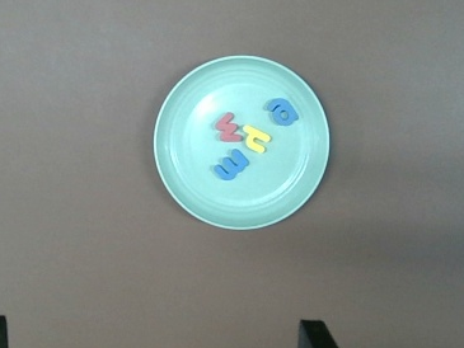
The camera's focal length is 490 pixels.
**Question:** What is the lateral distance, with direction, from the gripper tips to the pale mint-green plate at <251, 88>?
**Answer:** Right: 8.6 centimetres

**Question:** up/down in my cam frame to face the pale mint-green plate at <251, 88>
**Answer:** Up

**Question:** How much approach distance remains between the fingertips and the pale mint-green plate at <251, 88>?
**Answer:** 42.2 centimetres

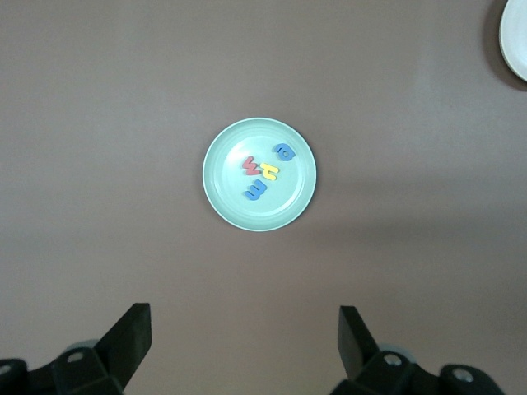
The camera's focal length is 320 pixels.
**Question:** What is the lateral distance, with direction, from the gripper tips to the pale mint-green plate at <272, 203>?
**Answer:** Right: 2.1 centimetres

**Question:** up/down in my cam frame to face the pale mint-green plate at <272, 203>
**Answer:** Up

**Question:** How much approach distance remains between the fingertips and the pale mint-green plate at <272, 203>?
**Answer:** 42.4 centimetres

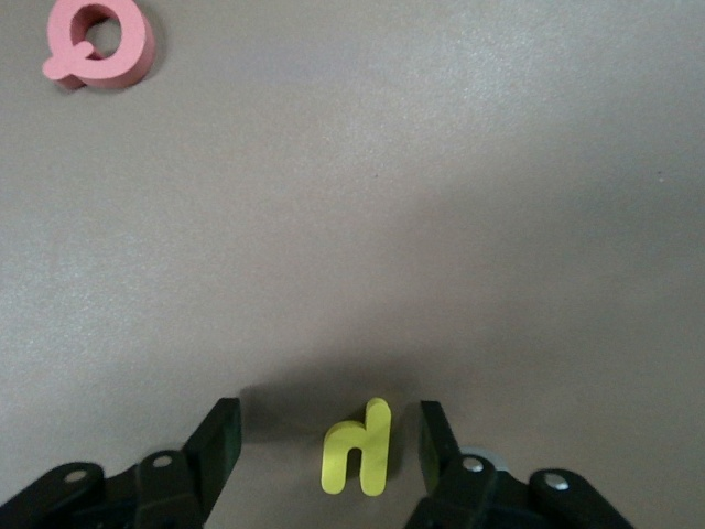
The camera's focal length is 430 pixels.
**Question:** What is the lateral distance, with direction, from the gripper tips to the yellow letter at <346, 435>?
**Answer:** Right: 0.7 centimetres

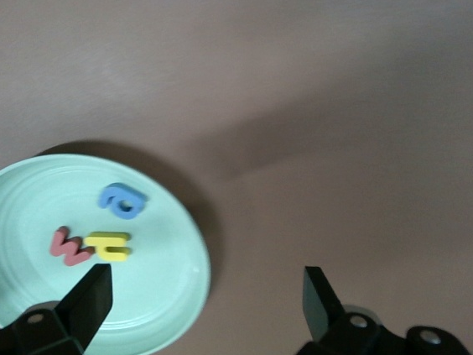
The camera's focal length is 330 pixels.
**Question:** What is the lateral distance, with direction, from the gripper tips to the pale mint-green plate at <11, 218>?
**Answer:** Left: 16.9 centimetres

